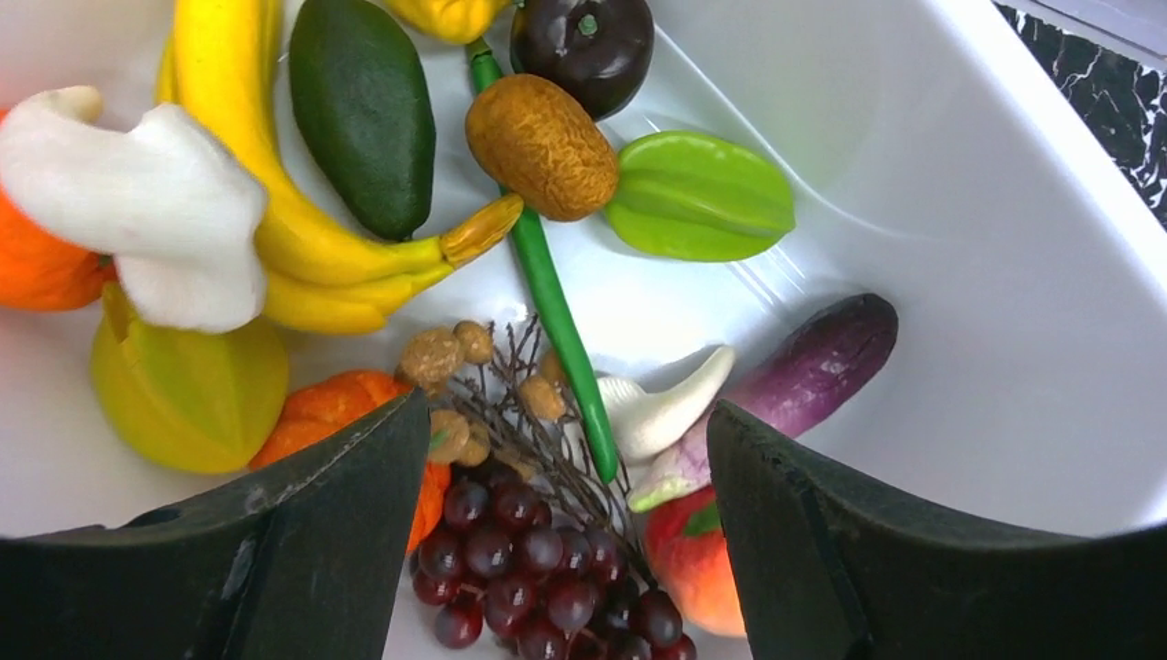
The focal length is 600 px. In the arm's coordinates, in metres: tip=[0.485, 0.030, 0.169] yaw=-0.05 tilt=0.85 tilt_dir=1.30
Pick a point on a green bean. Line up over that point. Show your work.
Green bean: at (551, 303)
Where the gripper would land: (504, 362)
Error right in the picture ~ 0.023 m
Error up in the picture ~ 0.027 m
Picture right, in the arm's axes = (cos(yaw), sin(yaw)) = (cos(-0.05), sin(-0.05)) = (0.999, -0.050)
Picture up, in the arm's axes = (-sin(yaw), cos(yaw)) = (0.050, 0.999)
Move = error right * picture right + error up * picture up = 0.023 * (0.999, -0.050) + 0.027 * (0.050, 0.999) = (0.024, 0.026) m
New position = tip + move = (0.485, 0.030) + (0.024, 0.026) = (0.509, 0.056) m
Distance to move = sqrt(0.024**2 + 0.026**2) = 0.035 m
Lined up already (within 0.02 m)? 0.035 >= 0.02, so no
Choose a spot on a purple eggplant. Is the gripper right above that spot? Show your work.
Purple eggplant: at (812, 373)
Where the gripper would land: (504, 362)
Error right in the picture ~ 0.147 m
Error up in the picture ~ -0.007 m
Picture right, in the arm's axes = (cos(yaw), sin(yaw)) = (cos(-0.05), sin(-0.05)) = (0.999, -0.050)
Picture up, in the arm's axes = (-sin(yaw), cos(yaw)) = (0.050, 0.999)
Move = error right * picture right + error up * picture up = 0.147 * (0.999, -0.050) + (-0.007) * (0.050, 0.999) = (0.147, -0.014) m
New position = tip + move = (0.485, 0.030) + (0.147, -0.014) = (0.632, 0.016) m
Distance to move = sqrt(0.147**2 + (-0.014)**2) = 0.148 m
Lined up (within 0.02 m)? 0.148 >= 0.02, so no
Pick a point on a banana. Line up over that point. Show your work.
Banana: at (234, 124)
Where the gripper would land: (504, 362)
Error right in the picture ~ -0.096 m
Error up in the picture ~ 0.087 m
Picture right, in the arm's axes = (cos(yaw), sin(yaw)) = (cos(-0.05), sin(-0.05)) = (0.999, -0.050)
Picture up, in the arm's axes = (-sin(yaw), cos(yaw)) = (0.050, 0.999)
Move = error right * picture right + error up * picture up = -0.096 * (0.999, -0.050) + 0.087 * (0.050, 0.999) = (-0.092, 0.092) m
New position = tip + move = (0.485, 0.030) + (-0.092, 0.092) = (0.393, 0.122) m
Distance to move = sqrt((-0.092)**2 + 0.092**2) = 0.130 m
Lined up already (within 0.02 m)? 0.130 >= 0.02, so no
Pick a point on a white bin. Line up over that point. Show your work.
White bin: at (964, 208)
Where the gripper would land: (504, 362)
Error right in the picture ~ 0.168 m
Error up in the picture ~ 0.063 m
Picture right, in the arm's axes = (cos(yaw), sin(yaw)) = (cos(-0.05), sin(-0.05)) = (0.999, -0.050)
Picture up, in the arm's axes = (-sin(yaw), cos(yaw)) = (0.050, 0.999)
Move = error right * picture right + error up * picture up = 0.168 * (0.999, -0.050) + 0.063 * (0.050, 0.999) = (0.171, 0.055) m
New position = tip + move = (0.485, 0.030) + (0.171, 0.055) = (0.656, 0.085) m
Distance to move = sqrt(0.171**2 + 0.055**2) = 0.180 m
Lined up already (within 0.02 m)? 0.180 >= 0.02, so no
